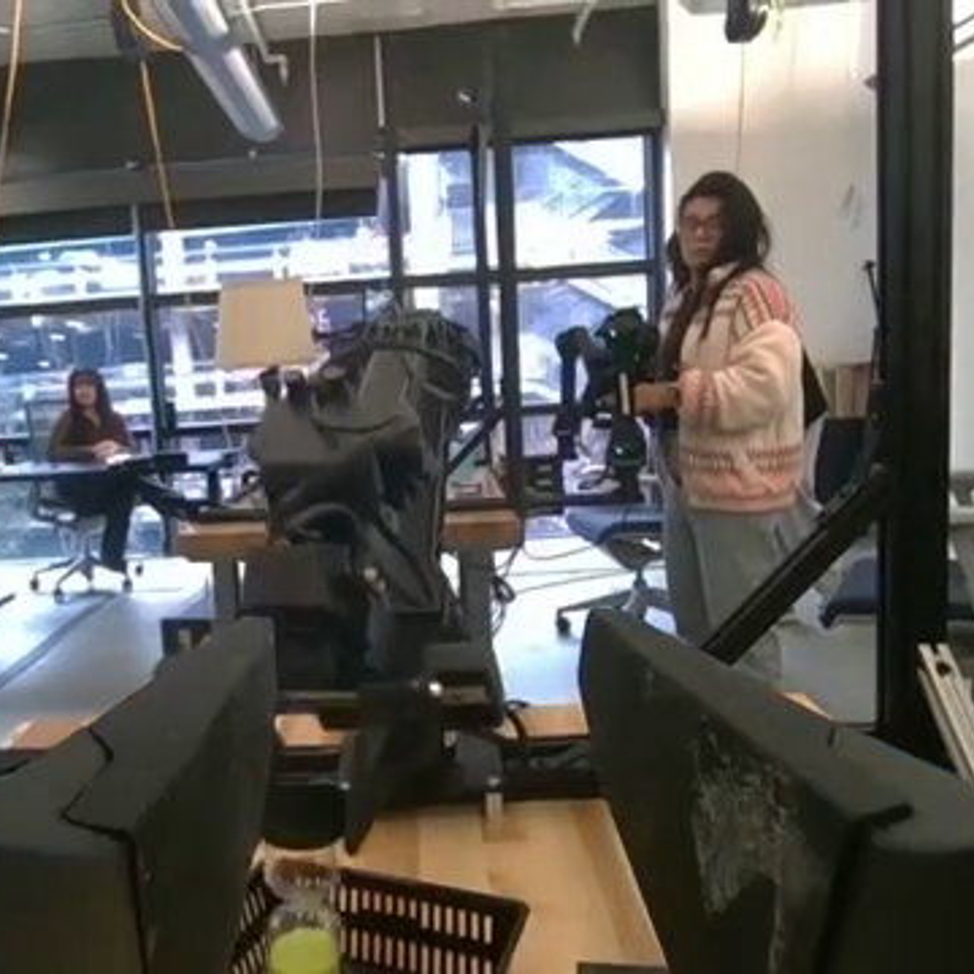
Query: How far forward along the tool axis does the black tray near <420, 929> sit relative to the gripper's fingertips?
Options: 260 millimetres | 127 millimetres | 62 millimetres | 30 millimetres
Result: 260 millimetres
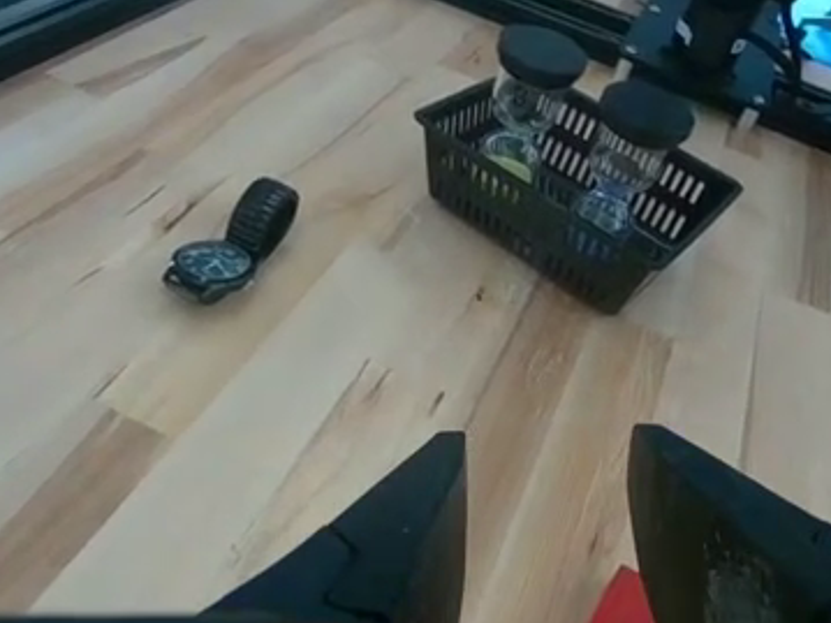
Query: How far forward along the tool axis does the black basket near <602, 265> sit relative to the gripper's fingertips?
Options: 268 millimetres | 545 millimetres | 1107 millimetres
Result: 268 millimetres
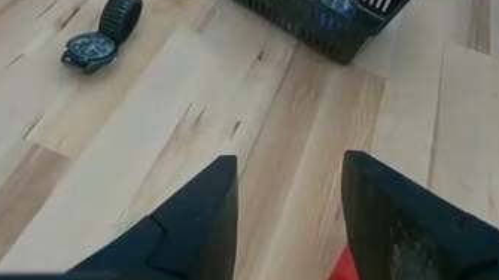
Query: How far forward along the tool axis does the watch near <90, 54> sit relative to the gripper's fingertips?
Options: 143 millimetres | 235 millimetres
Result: 235 millimetres
